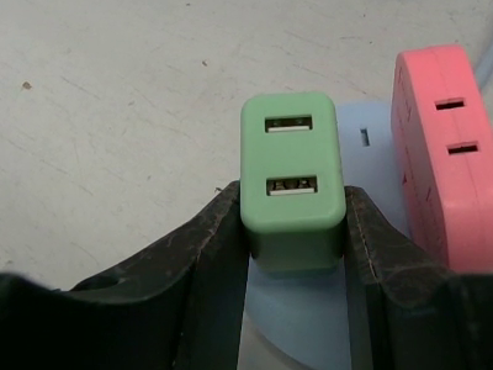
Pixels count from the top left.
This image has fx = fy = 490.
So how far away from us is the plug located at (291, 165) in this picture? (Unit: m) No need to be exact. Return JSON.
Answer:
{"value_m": 0.12}
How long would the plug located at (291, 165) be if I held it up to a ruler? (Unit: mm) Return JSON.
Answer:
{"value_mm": 51}
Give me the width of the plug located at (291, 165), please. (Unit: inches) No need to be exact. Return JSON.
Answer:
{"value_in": 1}
